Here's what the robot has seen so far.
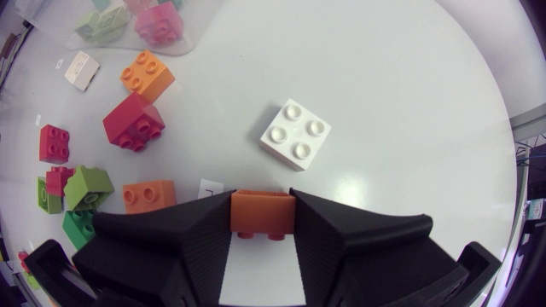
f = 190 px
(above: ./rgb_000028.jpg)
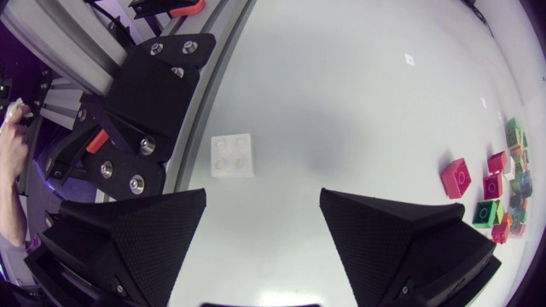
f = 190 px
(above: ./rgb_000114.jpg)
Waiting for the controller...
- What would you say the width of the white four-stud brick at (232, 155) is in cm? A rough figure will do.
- About 3 cm
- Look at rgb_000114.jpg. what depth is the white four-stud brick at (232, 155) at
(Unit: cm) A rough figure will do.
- About 14 cm
